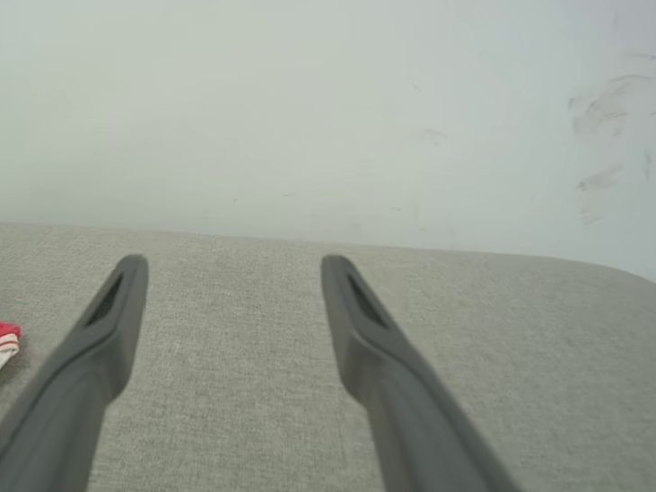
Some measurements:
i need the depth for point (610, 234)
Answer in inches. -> 25.2
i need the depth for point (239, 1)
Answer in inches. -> 18.4
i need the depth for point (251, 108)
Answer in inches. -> 20.5
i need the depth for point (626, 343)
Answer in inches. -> 13.4
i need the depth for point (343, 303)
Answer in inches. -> 3.6
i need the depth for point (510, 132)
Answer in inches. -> 22.2
